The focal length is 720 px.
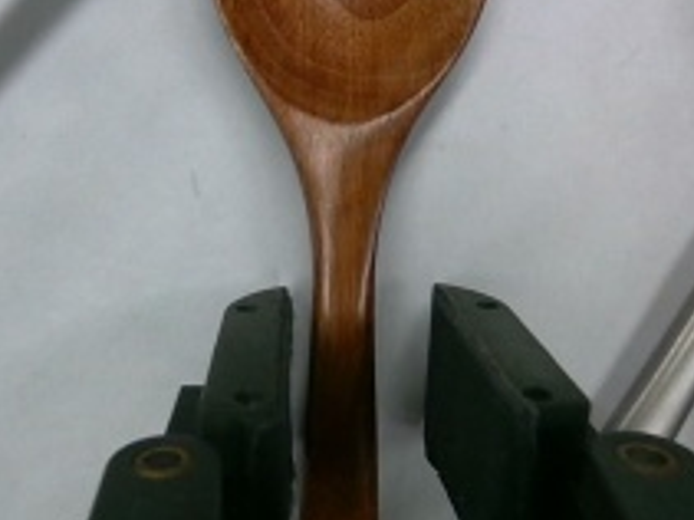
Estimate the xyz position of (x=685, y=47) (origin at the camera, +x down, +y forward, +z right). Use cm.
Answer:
(-3.3, 11.6, 5.2)

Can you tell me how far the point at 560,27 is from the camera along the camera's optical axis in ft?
0.374

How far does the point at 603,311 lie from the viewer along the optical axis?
0.113 meters

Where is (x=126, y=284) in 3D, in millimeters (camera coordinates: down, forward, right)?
(4, 108, -34)

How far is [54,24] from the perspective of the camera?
10.8 centimetres

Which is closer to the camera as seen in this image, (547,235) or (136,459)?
(136,459)

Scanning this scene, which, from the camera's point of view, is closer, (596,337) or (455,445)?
(455,445)

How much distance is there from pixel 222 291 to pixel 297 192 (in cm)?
1.9

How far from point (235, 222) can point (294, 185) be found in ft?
0.035

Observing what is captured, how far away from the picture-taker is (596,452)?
0.069 meters

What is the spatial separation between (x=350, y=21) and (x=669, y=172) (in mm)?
57

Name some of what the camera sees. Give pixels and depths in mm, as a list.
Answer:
- wooden spoon (350, 83): 95 mm

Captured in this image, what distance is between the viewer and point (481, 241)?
0.112m

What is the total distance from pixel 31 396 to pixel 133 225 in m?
0.031

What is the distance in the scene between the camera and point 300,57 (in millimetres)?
100

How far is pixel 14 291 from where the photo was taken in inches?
4.20

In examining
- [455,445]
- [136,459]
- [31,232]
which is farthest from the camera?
[31,232]

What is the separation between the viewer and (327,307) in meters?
0.096
